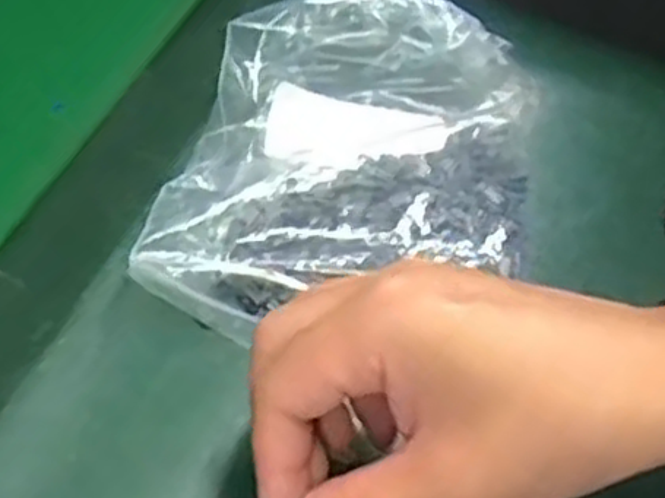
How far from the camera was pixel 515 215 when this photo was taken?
0.392 metres

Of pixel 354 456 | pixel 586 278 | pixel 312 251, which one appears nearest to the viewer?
pixel 354 456

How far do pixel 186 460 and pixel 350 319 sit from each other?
9.2cm

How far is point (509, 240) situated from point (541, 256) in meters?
0.018

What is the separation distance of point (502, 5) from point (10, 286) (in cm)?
28.4

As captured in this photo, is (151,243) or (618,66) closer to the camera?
(151,243)

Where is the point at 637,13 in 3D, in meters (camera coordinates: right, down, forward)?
(0.150, -0.115, 0.467)

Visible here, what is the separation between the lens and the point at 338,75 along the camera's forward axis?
1.356ft

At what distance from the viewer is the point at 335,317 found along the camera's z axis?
252 mm

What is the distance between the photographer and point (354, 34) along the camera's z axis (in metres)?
0.402

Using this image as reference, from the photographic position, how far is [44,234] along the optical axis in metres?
0.354

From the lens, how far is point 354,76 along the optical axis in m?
0.416

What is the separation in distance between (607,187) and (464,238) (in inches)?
3.82

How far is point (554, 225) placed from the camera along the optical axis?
1.319 feet

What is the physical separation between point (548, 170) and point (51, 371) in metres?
0.229

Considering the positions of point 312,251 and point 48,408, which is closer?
point 48,408

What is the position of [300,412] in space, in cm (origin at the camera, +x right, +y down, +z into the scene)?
(-0.8, 4.3, 24.8)

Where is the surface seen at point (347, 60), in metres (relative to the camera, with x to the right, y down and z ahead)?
(0.006, -0.081, 0.408)

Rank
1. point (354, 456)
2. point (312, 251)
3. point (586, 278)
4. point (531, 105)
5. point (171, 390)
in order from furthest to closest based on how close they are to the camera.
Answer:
point (531, 105) → point (586, 278) → point (312, 251) → point (171, 390) → point (354, 456)

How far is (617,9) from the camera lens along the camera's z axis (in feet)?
1.538

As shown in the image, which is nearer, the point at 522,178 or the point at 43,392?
the point at 43,392

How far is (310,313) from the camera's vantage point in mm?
266

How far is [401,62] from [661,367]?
212mm
